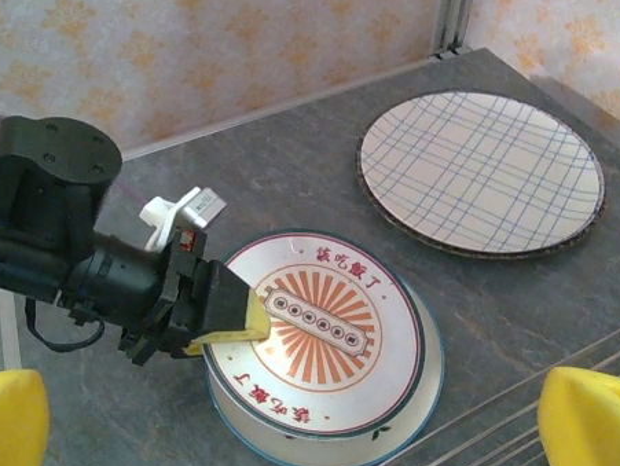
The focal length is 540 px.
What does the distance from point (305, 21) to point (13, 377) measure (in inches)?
28.22

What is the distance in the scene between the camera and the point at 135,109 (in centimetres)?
71.0

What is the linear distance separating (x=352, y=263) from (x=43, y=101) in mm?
450

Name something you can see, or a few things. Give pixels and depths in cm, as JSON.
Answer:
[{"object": "plaid plate", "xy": [480, 172], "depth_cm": 59.9}]

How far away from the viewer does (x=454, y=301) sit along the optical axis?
525 millimetres

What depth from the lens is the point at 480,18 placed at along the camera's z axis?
0.79 m

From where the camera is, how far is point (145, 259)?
1.192ft

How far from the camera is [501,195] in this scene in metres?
0.57

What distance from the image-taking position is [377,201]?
56.8 cm

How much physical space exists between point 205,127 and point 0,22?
266mm

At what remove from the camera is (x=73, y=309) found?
0.35 m

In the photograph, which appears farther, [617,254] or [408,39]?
[408,39]

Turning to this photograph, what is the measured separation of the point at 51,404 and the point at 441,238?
0.39 meters

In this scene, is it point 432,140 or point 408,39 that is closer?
point 432,140

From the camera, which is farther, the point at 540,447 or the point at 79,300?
the point at 540,447

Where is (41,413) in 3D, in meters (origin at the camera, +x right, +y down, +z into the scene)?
(-0.047, 0.031, 0.094)

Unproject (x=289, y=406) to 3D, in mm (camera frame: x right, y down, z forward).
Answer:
(-15, 122, 389)

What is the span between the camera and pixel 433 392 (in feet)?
1.46
